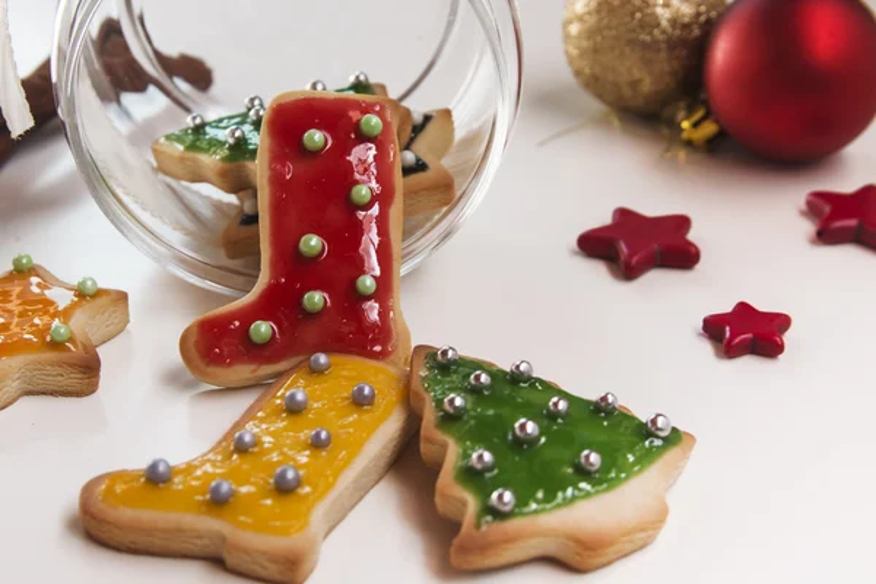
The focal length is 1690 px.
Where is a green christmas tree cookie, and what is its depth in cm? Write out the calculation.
Location: (539, 463)
Opposite edges: (413, 408), (665, 516)
Apparent span = sqrt((665 - 413)**2 + (516 - 408)**2) = 274 px
Real span ~ 5.9 cm
Distance = focal length * real span / apparent span = 1690 * 5.9 / 274 = 36.4 cm
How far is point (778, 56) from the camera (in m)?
0.475
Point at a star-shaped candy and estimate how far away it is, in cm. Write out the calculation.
Location: (641, 243)
Opposite edges: (578, 240), (698, 248)
Apparent span = sqrt((698 - 578)**2 + (248 - 240)**2) = 120 px
Real span ~ 3.2 cm
Distance = focal length * real span / apparent span = 1690 * 3.2 / 120 = 45.1 cm
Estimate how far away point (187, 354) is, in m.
0.398
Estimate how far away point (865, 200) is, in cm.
47.4
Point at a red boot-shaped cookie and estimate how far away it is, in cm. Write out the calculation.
Location: (314, 244)
Opposite edges: (276, 375), (361, 95)
Apparent span = sqrt((361 - 276)**2 + (375 - 95)**2) = 293 px
Real span ~ 7.1 cm
Distance = focal length * real span / apparent span = 1690 * 7.1 / 293 = 41.0 cm
